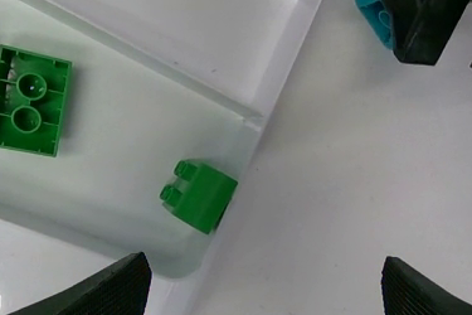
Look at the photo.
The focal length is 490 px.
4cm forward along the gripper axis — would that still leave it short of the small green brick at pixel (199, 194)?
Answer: Yes
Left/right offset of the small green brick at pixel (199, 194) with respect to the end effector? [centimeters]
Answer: Left by 3.9cm
